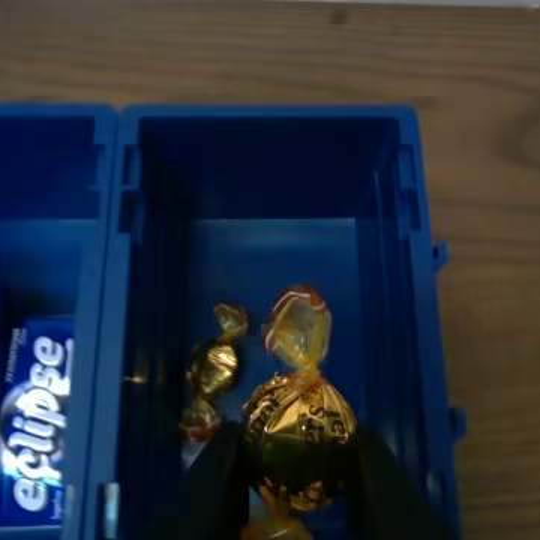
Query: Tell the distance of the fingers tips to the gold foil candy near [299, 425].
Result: My estimate: 1.5 centimeters.
